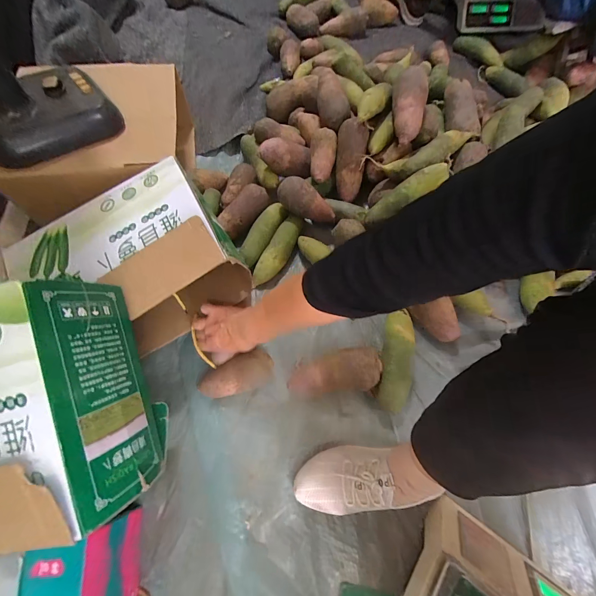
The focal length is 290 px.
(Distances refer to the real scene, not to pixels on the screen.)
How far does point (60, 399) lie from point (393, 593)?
52.5 centimetres

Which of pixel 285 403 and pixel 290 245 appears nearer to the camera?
pixel 285 403

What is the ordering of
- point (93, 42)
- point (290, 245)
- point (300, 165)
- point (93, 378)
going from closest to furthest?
point (93, 378) < point (290, 245) < point (300, 165) < point (93, 42)

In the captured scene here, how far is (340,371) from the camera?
0.50 m

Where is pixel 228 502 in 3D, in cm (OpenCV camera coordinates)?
(-11.4, 33.4, 47.7)

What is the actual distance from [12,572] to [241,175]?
73.5cm

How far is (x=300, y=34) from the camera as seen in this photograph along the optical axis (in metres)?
1.12

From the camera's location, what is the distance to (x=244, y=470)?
19.59 inches

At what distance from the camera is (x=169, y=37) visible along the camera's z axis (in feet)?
3.69

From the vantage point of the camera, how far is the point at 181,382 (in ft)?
1.84

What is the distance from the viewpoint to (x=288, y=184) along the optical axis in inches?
24.94

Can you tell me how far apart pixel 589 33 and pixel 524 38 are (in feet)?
0.94

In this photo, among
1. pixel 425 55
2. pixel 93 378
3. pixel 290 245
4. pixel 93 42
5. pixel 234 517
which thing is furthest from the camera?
pixel 425 55

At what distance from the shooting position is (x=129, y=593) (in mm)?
409

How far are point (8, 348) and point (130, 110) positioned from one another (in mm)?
678

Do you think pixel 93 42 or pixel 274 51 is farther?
pixel 274 51

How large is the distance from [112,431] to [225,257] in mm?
258

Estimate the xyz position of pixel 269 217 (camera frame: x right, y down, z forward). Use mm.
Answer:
(-65, -186, 674)

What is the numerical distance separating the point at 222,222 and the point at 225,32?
3.238 ft

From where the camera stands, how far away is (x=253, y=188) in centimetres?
68.1

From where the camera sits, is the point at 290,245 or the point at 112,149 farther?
the point at 112,149

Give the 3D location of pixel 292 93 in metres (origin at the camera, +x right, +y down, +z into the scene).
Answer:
(-0.016, -0.574, 0.825)

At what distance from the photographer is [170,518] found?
459 millimetres
